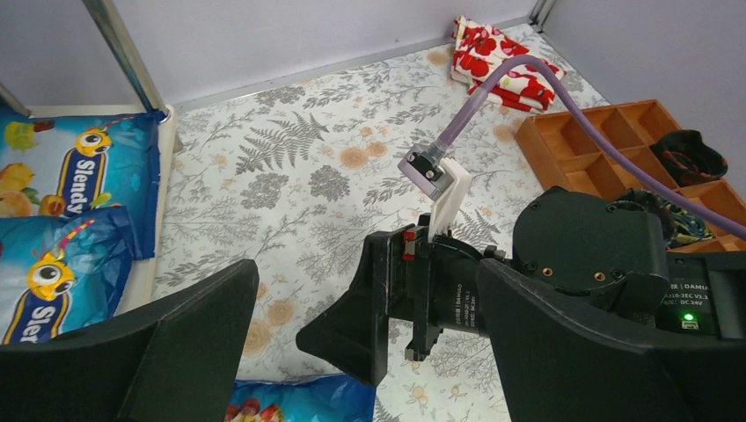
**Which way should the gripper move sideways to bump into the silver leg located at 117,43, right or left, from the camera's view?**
Left.

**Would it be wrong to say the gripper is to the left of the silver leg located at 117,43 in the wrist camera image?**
Yes.

